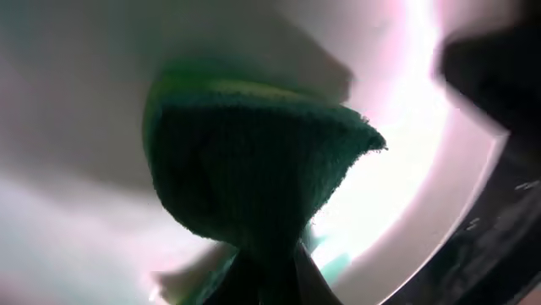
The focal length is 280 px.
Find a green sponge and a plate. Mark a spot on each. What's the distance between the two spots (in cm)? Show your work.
Green sponge: pixel (253, 161), depth ≈ 7.5 cm
Plate: pixel (76, 229), depth ≈ 8.6 cm
Gap in the image plane ≈ 6.1 cm
Depth gap = 8.6 - 7.5 = 1.1 cm
Total distance = √(gap in the image plane² + depth gap²) = √(6.1² + 1.1²) = 6.2 cm
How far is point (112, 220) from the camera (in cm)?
8.8
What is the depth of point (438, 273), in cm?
17.4
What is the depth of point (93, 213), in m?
0.085
